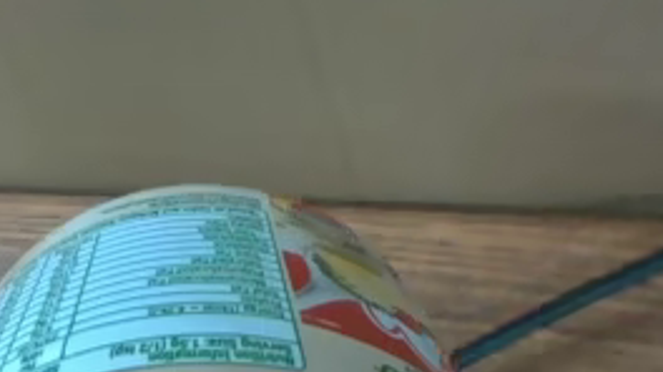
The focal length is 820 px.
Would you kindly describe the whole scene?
A pale, rounded container with an upside-down nutrition table and a colorful red and yellow design fills the lower left of the view. A thin, dark bluish-green, stick-like object comes in from the right side. Behind them are a brown wood-grained surface and a plain greyish-beige background.
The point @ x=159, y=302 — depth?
78 mm
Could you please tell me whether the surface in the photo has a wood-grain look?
Yes, the surface has a brown wood-grain look.
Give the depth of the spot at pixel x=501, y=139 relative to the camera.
225 mm
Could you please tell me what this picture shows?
It shows a rounded container with a printed nutrition information panel, close to the camera on a wood-grained surface.
